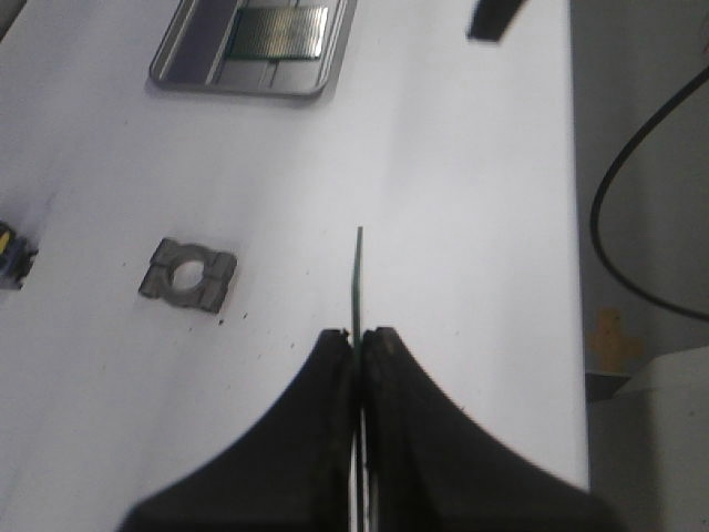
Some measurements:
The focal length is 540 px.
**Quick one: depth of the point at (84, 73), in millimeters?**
462 mm

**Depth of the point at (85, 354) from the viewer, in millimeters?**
335 mm

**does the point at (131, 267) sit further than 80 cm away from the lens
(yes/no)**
No

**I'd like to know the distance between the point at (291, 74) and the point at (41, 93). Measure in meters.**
0.210 m

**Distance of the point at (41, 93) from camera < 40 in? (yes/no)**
Yes

